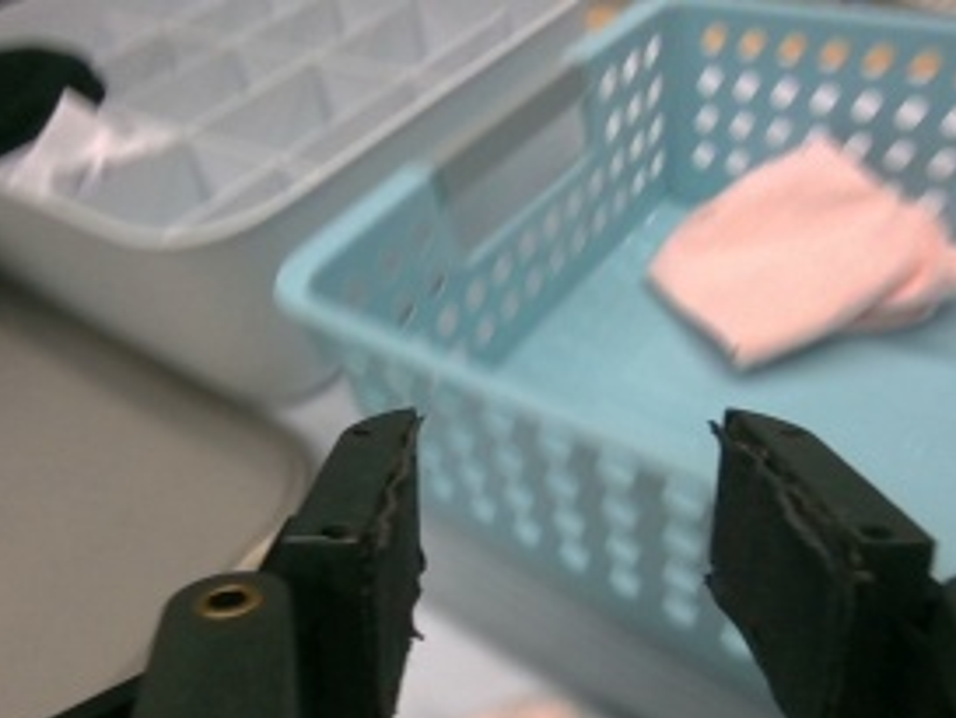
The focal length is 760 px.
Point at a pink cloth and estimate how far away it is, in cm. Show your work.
Pixel: (807, 257)
Edges: (697, 324), (910, 203)
Size in the image = sqrt((910 - 697)^2 + (324 - 203)^2) = 245 px
Actual size ≈ 7.9 cm
Depth = focal length * actual size / size in the image = 760 * 7.9 / 245 = 24.5 cm
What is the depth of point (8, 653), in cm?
22.3
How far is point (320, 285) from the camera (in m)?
0.20
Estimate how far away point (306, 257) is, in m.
0.20
